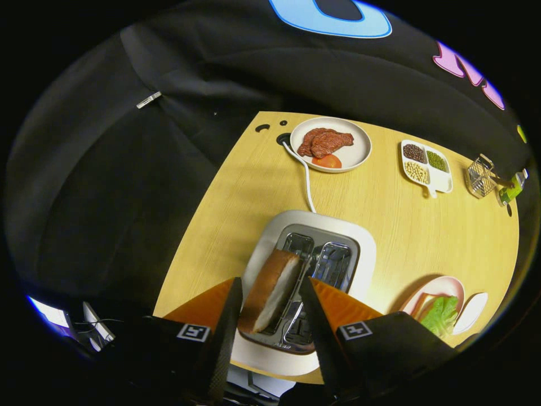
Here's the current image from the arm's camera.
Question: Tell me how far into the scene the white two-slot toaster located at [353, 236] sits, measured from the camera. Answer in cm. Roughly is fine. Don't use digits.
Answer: sixteen centimetres

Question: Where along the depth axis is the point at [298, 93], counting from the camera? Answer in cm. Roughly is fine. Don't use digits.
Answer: forty-nine centimetres

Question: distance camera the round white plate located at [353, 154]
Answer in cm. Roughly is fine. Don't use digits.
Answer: forty-one centimetres

